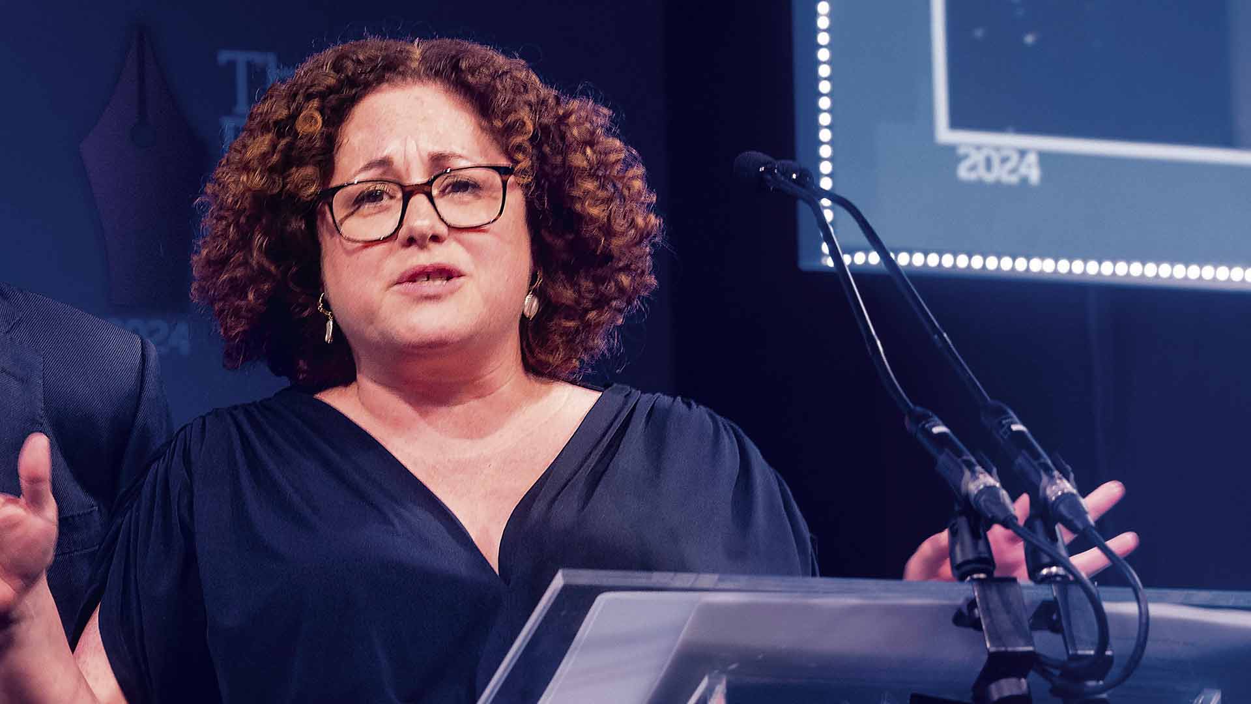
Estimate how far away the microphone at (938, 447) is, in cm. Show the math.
Edge pixels: (768, 155), (1060, 525)
True size across the view ≈ 30.7 cm
Size in pixels = √((1060 - 768)² + (525 - 155)²) = 471 px
Focal length ≈ 5240 px
Distance from the camera = focal length · true size / size in pixels = 5240 · 30.7 / 471 = 341.5 cm
